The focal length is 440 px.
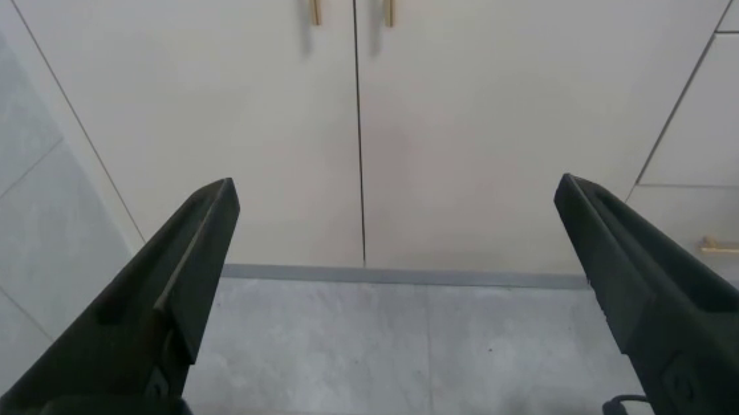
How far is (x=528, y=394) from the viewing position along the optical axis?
747 mm

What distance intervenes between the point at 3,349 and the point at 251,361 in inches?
14.27

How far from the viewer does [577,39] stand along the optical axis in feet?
1.653

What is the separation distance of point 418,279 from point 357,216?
0.244 m

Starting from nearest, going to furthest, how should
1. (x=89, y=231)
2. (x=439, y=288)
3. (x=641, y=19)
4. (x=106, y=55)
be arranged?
(x=641, y=19) → (x=106, y=55) → (x=89, y=231) → (x=439, y=288)

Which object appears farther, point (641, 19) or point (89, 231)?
point (89, 231)

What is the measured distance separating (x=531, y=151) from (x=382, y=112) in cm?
21.9

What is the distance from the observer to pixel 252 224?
746 millimetres

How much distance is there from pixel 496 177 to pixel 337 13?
1.064 ft

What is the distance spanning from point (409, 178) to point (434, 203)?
65 millimetres

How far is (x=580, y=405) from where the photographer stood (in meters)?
0.733

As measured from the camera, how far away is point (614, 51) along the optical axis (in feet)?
1.678

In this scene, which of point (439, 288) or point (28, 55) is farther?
point (439, 288)

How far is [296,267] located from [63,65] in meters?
0.511

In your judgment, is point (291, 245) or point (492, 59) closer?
point (492, 59)

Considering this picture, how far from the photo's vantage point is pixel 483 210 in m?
0.696

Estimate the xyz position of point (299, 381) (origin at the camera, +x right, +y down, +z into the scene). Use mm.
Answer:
(-125, 307, 765)

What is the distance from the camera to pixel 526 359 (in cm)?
78.9

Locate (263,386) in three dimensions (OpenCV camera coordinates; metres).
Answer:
(-0.187, 0.313, 0.757)

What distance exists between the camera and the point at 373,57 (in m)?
0.533

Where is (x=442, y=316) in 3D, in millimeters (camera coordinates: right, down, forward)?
(142, 212, 851)

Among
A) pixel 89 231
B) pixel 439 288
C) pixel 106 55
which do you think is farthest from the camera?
pixel 439 288

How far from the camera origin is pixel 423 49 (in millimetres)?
523
